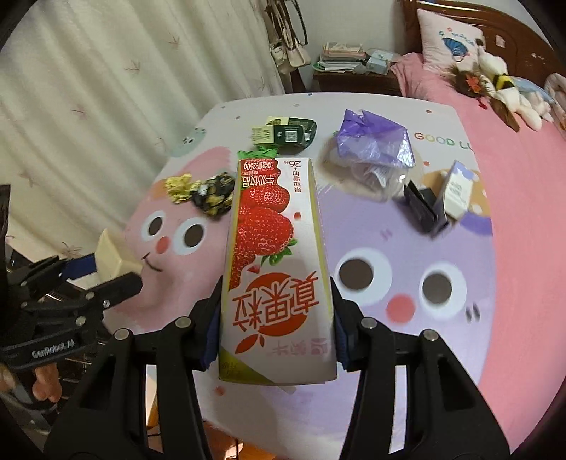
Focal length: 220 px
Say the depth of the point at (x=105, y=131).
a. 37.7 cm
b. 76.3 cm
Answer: a. 37.7 cm
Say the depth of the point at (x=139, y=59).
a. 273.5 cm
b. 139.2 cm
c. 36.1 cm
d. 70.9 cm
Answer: c. 36.1 cm
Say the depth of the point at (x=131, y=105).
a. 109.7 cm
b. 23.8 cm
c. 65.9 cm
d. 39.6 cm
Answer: d. 39.6 cm
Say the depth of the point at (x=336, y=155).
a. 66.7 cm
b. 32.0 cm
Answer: b. 32.0 cm
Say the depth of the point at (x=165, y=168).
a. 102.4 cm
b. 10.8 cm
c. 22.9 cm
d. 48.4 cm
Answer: d. 48.4 cm
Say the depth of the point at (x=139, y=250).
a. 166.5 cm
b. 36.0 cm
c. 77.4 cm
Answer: b. 36.0 cm
